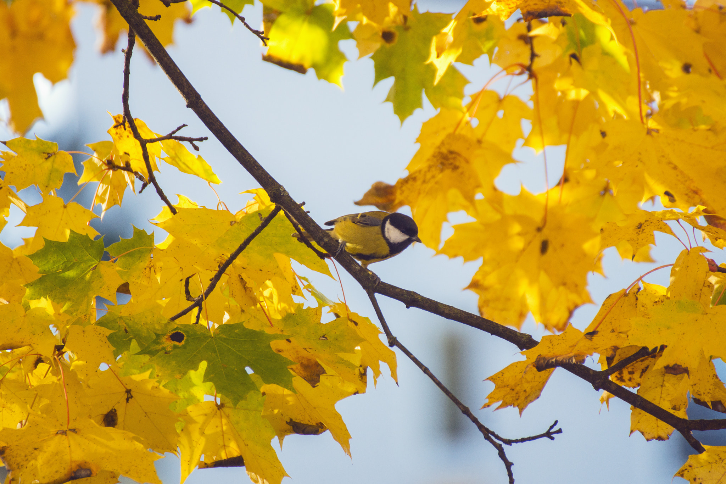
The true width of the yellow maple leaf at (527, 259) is 12.8 centimetres.
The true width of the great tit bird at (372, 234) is 5.6 centimetres.
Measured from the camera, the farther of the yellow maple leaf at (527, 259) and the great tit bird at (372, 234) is the great tit bird.
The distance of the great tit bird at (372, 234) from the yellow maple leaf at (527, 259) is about 18.4 centimetres.
